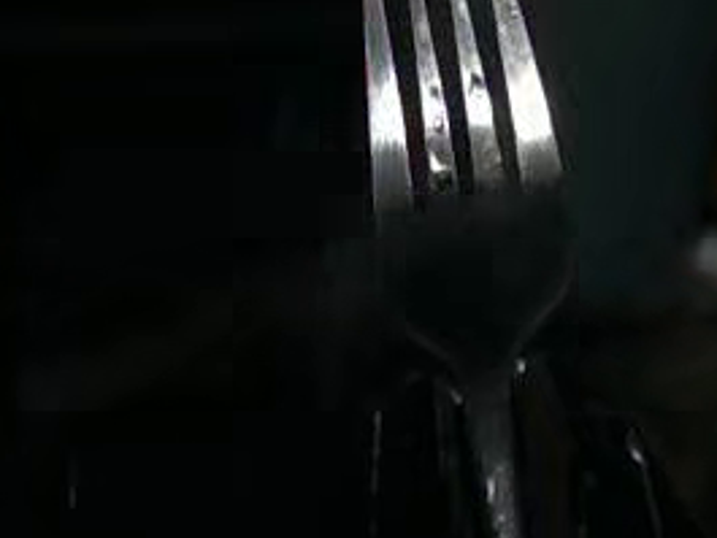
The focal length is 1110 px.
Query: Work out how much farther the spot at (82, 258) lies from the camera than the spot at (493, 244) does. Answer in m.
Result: 0.263 m
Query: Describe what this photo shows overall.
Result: A shiny fork stands upright against a very dark, blurry background. Light catches its upper part, while its middle is in shadow. Faint glints from dim, unclear shapes show near the bottom of the view.
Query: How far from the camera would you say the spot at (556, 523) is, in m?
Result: 0.087 m
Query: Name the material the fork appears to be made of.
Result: Shiny, silvery metal
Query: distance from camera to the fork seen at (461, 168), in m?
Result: 0.119 m
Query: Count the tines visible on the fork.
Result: There are four tines visible.
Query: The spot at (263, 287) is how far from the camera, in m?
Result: 0.359 m
